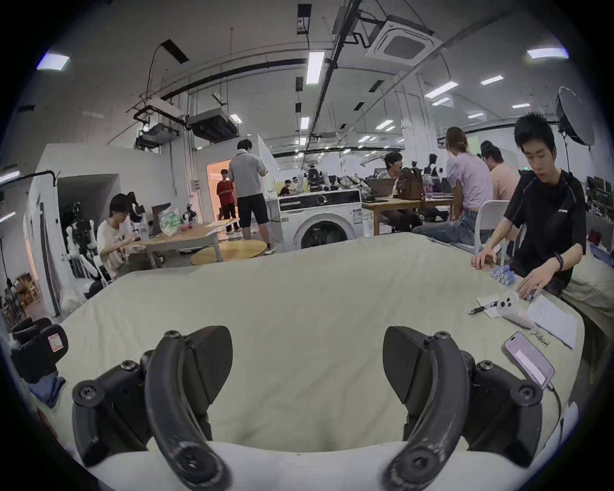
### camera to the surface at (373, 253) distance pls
785 mm

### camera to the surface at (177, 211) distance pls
1038 mm

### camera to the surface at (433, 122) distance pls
4496 mm

